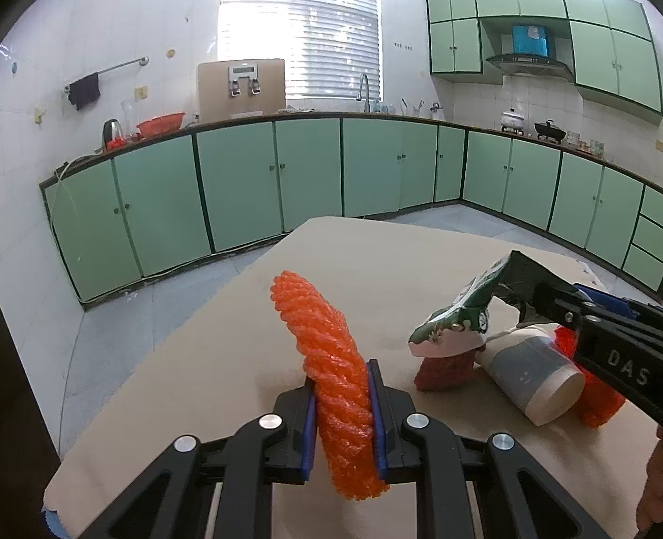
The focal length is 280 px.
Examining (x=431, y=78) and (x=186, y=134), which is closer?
(x=186, y=134)

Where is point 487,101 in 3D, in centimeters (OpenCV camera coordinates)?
(157.5, -179.9, 221.6)

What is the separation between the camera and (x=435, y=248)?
1.321 ft

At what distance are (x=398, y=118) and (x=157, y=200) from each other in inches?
63.19

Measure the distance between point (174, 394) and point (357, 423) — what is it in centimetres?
18.6

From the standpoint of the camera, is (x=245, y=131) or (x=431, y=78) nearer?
(x=245, y=131)

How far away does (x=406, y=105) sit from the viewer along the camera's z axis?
2294 millimetres

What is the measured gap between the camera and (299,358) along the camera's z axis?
22.5 centimetres

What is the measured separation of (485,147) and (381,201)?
3.717ft

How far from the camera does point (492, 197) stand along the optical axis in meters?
2.14

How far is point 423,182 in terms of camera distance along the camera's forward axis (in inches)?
83.25

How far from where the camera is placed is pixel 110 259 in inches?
45.40

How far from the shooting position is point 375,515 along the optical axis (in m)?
0.11

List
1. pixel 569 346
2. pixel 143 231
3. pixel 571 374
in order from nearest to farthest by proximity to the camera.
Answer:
1. pixel 571 374
2. pixel 569 346
3. pixel 143 231

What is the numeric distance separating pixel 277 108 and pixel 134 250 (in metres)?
1.16

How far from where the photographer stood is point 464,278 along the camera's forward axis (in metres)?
0.33

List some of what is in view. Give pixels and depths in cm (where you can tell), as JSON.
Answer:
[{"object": "beige table cover", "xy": [195, 358], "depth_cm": 22.6}, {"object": "twisted orange foam net", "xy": [323, 330]}, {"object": "bright red-orange net", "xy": [595, 398]}, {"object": "cup", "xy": [535, 376], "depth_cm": 13.9}]

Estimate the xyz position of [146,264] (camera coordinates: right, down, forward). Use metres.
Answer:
(-0.999, -0.051, 1.289)
